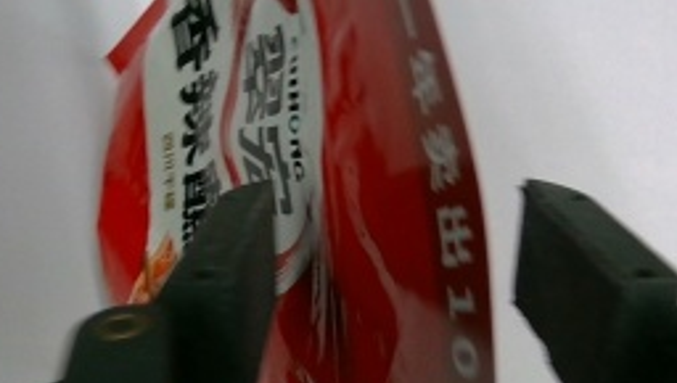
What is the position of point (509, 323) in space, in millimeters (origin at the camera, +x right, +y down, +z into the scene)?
(85, 66, 286)

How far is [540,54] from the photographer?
32.9 centimetres

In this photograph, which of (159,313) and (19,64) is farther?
(19,64)

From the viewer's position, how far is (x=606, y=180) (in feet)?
1.04

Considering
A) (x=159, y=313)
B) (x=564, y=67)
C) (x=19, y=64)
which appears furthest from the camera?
(x=564, y=67)

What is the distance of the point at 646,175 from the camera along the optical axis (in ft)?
1.07

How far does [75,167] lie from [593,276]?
234 mm

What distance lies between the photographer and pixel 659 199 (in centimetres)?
32.4

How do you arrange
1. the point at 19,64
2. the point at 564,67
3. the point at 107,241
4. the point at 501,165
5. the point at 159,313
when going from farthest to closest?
the point at 564,67, the point at 501,165, the point at 19,64, the point at 107,241, the point at 159,313

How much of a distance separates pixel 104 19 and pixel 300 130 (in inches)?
7.59

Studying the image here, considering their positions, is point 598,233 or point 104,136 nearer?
point 598,233

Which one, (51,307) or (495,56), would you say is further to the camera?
(495,56)

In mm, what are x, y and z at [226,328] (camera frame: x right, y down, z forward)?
(-14, 17, 73)

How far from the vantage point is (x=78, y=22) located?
0.885ft

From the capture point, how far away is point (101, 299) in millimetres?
243

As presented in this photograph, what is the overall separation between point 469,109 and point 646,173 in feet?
0.37

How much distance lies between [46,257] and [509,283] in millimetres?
215

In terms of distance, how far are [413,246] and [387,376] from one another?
0.080ft

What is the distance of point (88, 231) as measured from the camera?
9.80 inches

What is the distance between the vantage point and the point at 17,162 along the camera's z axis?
9.81 inches

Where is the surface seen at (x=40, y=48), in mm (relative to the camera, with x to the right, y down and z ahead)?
(-135, -65, 263)

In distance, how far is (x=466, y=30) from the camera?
0.32 meters

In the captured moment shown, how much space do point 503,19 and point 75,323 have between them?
27.1cm
